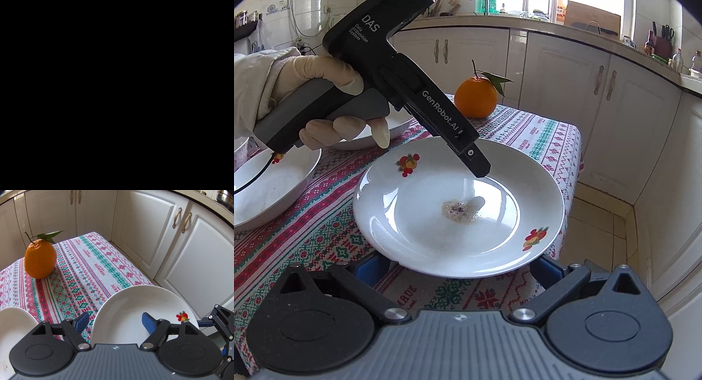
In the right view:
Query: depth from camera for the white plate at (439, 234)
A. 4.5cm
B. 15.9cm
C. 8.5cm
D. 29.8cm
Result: B
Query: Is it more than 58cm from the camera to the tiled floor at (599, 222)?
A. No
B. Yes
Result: B
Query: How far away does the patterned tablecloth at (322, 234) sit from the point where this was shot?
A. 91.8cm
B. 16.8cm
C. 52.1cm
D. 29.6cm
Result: B
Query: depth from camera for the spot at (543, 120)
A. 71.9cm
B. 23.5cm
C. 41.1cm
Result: C
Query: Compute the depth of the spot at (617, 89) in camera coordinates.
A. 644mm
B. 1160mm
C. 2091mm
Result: A
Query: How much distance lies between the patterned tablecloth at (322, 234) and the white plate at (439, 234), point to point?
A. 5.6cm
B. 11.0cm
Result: B
